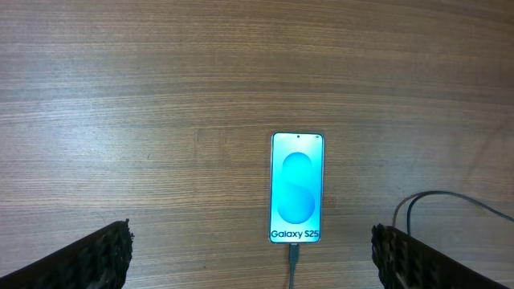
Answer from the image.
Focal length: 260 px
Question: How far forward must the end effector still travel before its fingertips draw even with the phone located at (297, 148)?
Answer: 23.9 cm

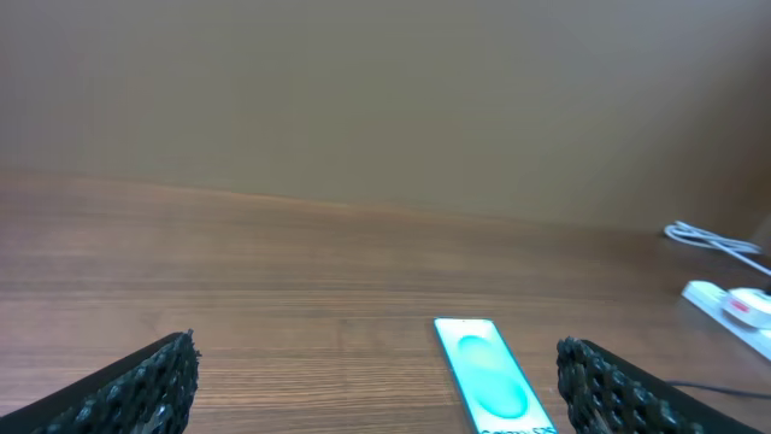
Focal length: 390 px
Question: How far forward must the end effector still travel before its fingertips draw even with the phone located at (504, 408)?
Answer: 15.2 cm

